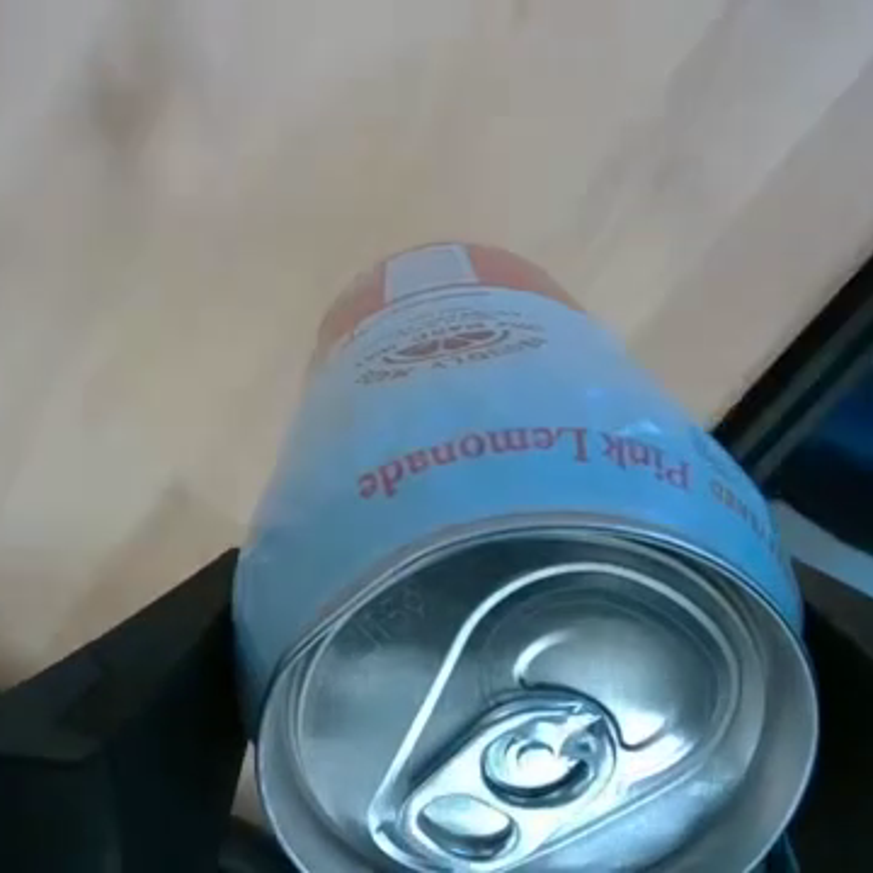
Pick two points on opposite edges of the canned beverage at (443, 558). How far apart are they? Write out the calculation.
Physical size: about 6.0 cm
Endpoints: (241, 558), (784, 558)
Size in the image = 784 - 241 = 543 px
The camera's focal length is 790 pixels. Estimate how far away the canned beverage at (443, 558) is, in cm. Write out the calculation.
Depth = focal length * physical size / size in the image = 790 * 6.0 / 543 = 8.7 cm
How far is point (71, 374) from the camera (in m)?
0.256
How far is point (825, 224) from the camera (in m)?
0.259
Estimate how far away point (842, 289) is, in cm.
26.8
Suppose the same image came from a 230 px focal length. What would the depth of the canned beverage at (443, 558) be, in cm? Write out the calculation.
Depth = focal length * physical size / size in the image = 230 * 6.0 / 543 = 2.5 cm
